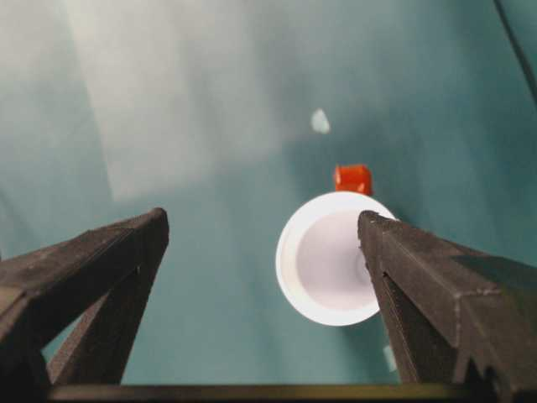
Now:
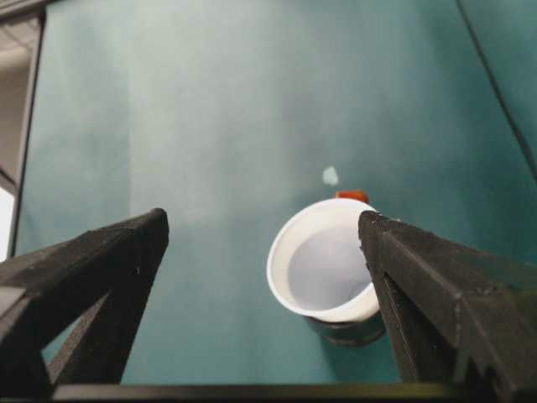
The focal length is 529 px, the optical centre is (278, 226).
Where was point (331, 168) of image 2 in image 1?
[321, 112]
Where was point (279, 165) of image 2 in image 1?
[263, 113]
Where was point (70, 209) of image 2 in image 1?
[42, 179]
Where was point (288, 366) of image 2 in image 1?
[302, 331]
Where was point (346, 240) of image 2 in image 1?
[352, 222]
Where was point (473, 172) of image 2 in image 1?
[474, 111]
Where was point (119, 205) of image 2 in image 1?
[95, 171]
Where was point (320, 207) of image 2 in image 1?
[324, 199]
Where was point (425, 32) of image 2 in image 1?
out of view
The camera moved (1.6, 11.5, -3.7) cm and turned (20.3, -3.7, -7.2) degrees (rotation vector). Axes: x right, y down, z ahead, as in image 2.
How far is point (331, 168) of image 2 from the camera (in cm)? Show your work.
Match in image 1: (321, 112)
Lens distortion: small
Corrected for the turn = (321, 112) rotated by (-20.3, 3.7, 7.2) degrees = (357, 310)
Shift in y = 310 − 168 = 142 px
Pixels from centre = 310 − 226 = 84 px
Depth = (focal length × move down − pixels from centre × move ahead) ÷ shift = (529 × 11.5 − 84 × (-3.7)) ÷ 142 = (6083.5 − (-310.8)) ÷ 142 = 6394.3 ÷ 142 = 45.0 cm
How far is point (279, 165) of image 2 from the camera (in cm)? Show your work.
Match in image 1: (263, 113)
Lens distortion: small
Corrected for the turn = (263, 113) rotated by (-20.3, 3.7, 7.2) degrees = (300, 303)
Shift in y = 303 − 165 = 138 px
Pixels from centre = 303 − 226 = 77 px
Depth = (focal length × move down − pixels from centre × move ahead) ÷ shift = (529 × 11.5 − 77 × (-3.7)) ÷ 138 = (6083.5 − (-284.9)) ÷ 138 = 6368.4 ÷ 138 = 46.1 cm
